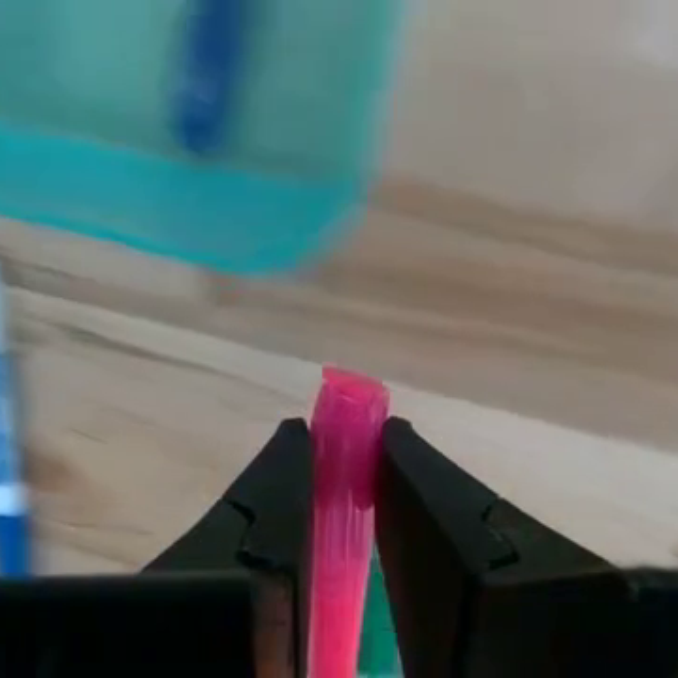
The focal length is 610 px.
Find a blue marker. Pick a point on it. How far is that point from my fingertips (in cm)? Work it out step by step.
Where the fingertips would meet: pixel (347, 443), depth ≈ 10.9 cm
Blue marker: pixel (215, 38), depth ≈ 15.1 cm
Ahead = object depth − fingertip depth = 15.1 − 10.9 = 4.2 cm
Right of the fingertips ≈ -2.8 cm
Down from the fingertips ≈ -9.3 cm
Distance = √(ahead² + right² + down²) = √(4.2² + (-2.8)² + (-9.3)²) = 10.6 cm
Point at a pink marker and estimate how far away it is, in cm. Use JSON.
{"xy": [355, 398], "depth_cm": 10.8}
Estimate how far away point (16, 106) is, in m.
0.17
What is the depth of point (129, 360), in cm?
18.8
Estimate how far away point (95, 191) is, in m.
0.17
